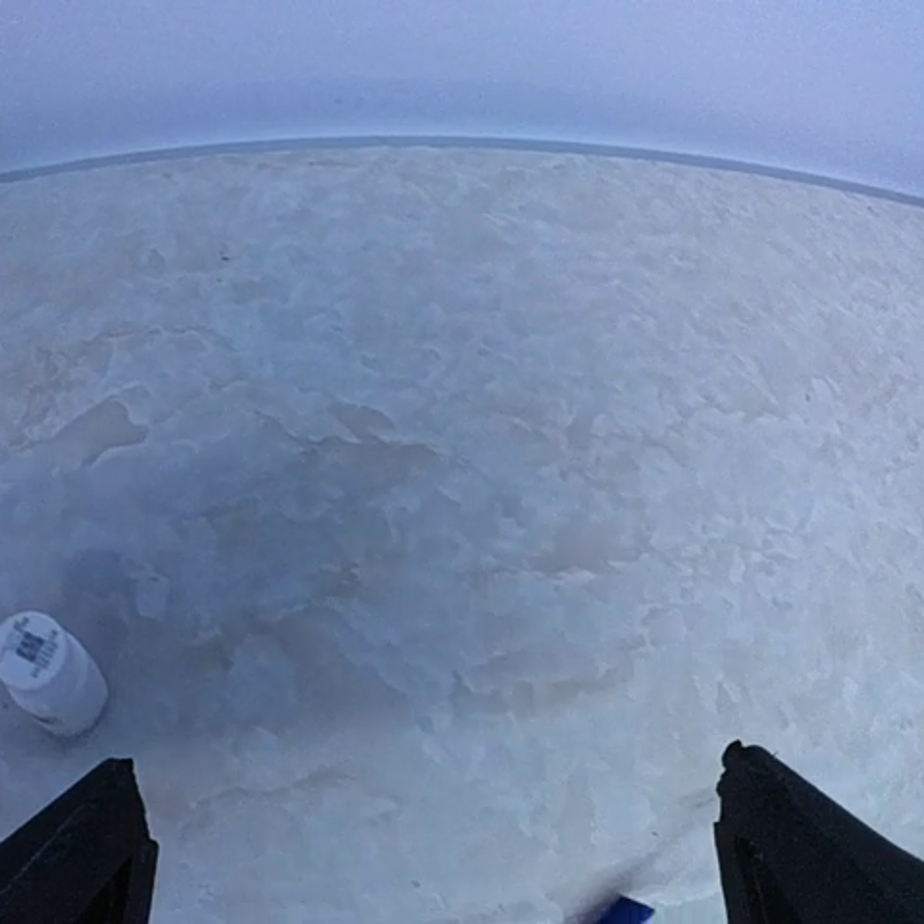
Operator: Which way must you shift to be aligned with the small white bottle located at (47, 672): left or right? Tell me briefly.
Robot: I'm going with left.
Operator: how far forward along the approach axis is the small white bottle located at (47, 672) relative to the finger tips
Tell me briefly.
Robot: Something like 2.6in.
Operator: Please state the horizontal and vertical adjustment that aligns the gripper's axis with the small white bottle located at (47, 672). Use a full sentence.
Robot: It's 4.4in to the left and 1.7in down in the gripper's frame.
